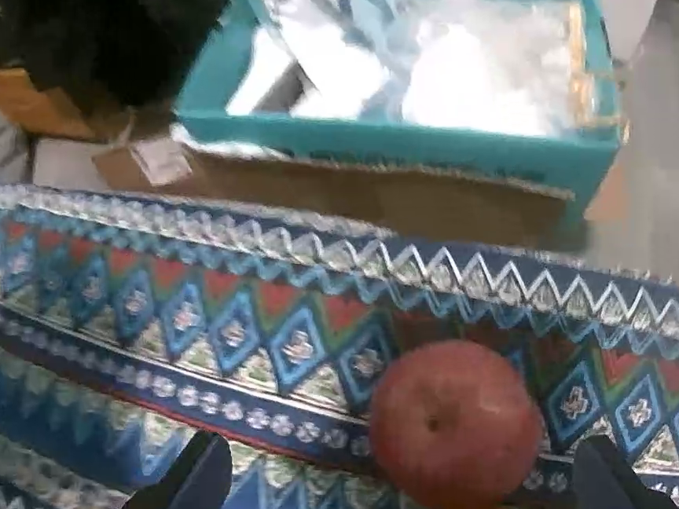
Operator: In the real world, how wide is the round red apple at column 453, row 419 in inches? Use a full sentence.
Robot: The round red apple at column 453, row 419 is approximately 2.7 inches in width.
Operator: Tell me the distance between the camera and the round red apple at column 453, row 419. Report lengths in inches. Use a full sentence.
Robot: From where the picture was taken, the round red apple at column 453, row 419 is about 7.1 inches away.
